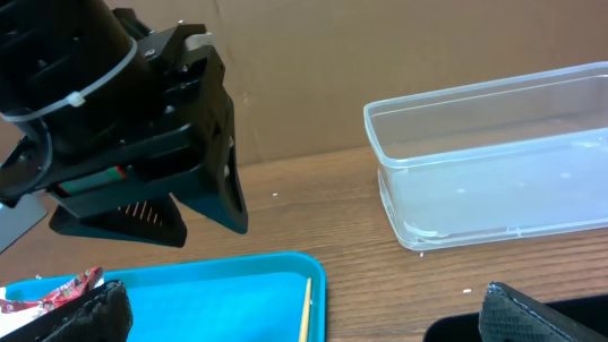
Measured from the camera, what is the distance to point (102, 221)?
0.177 metres

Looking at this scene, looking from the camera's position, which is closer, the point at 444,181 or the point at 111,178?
the point at 111,178

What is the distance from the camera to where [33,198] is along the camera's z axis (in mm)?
624

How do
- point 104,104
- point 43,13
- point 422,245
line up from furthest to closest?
point 422,245 > point 104,104 > point 43,13

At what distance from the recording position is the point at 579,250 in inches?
13.07

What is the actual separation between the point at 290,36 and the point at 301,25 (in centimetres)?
2.4

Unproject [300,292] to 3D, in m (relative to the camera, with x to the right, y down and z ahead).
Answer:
(-0.003, 0.117, 0.353)

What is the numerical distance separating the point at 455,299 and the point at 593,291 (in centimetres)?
10.5

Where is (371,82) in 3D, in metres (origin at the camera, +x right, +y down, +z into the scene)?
(0.108, -0.141, 0.579)

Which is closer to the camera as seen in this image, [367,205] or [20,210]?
[367,205]

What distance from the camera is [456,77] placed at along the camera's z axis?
567 millimetres

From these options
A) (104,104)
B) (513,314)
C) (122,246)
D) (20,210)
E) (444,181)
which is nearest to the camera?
(513,314)

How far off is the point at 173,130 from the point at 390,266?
28.7cm

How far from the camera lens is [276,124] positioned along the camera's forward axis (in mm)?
625

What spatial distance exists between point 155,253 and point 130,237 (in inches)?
11.86

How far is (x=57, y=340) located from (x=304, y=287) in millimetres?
304

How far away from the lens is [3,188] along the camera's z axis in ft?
0.501

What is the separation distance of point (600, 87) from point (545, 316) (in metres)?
0.524

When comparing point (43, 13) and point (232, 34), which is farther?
point (232, 34)

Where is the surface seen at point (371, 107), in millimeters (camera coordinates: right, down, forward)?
(88, -83, 476)

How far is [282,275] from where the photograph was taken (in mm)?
379

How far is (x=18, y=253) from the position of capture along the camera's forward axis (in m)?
0.542

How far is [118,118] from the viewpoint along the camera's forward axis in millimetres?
142
